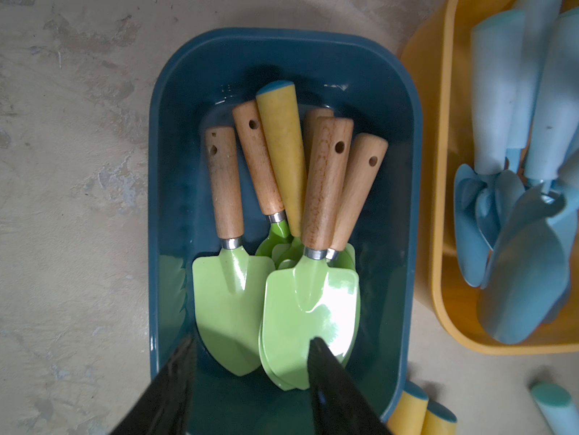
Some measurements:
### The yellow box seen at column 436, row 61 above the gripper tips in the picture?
yes

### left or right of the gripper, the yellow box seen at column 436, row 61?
right

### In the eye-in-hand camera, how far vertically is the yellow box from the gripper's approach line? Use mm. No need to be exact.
98 millimetres up

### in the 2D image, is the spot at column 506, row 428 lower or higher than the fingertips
lower

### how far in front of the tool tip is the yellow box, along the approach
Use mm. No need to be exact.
116 millimetres

